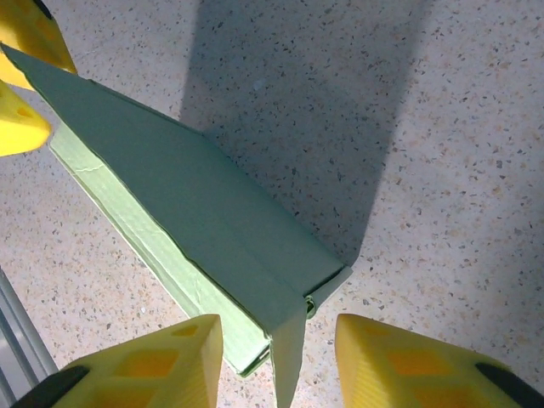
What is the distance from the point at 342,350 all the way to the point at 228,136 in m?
0.195

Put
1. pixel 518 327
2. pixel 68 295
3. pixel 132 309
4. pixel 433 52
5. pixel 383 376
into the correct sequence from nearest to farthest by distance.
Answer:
pixel 383 376 < pixel 518 327 < pixel 433 52 < pixel 132 309 < pixel 68 295

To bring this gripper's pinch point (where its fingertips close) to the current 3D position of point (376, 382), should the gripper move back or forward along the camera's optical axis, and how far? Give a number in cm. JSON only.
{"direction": "back", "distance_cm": 3.4}

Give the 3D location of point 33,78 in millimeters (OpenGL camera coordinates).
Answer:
(-84, 45, -116)

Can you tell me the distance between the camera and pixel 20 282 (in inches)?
11.75

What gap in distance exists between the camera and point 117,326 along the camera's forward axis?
0.262 meters

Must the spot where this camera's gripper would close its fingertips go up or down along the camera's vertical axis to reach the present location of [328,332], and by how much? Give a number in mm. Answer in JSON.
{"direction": "down", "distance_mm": 46}

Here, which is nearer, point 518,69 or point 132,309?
point 518,69

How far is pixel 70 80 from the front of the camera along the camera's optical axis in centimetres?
13.4

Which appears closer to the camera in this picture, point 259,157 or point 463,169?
point 463,169

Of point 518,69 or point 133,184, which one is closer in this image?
point 133,184

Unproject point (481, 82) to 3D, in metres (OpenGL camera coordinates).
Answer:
(0.127, 0.076, -0.201)

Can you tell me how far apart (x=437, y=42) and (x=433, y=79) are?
0.025 meters

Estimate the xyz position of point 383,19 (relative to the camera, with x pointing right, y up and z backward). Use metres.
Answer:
(0.075, 0.127, -0.223)

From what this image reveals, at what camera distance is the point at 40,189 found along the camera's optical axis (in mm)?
304

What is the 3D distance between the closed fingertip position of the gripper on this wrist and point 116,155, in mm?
78

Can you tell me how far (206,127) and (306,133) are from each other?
0.259ft

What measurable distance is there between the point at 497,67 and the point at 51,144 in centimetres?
25.4

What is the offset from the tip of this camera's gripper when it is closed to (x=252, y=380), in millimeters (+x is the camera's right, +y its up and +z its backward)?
(-16, -83, -132)

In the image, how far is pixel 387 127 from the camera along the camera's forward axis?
215 mm

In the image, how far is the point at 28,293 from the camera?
0.966 feet

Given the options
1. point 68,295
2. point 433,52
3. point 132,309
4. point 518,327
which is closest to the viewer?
point 518,327

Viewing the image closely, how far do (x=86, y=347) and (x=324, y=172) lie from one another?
0.237 m

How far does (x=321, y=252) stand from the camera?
0.199m

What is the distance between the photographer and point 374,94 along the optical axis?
22.0 cm

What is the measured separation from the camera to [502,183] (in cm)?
19.2

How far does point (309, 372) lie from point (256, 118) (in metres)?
0.178
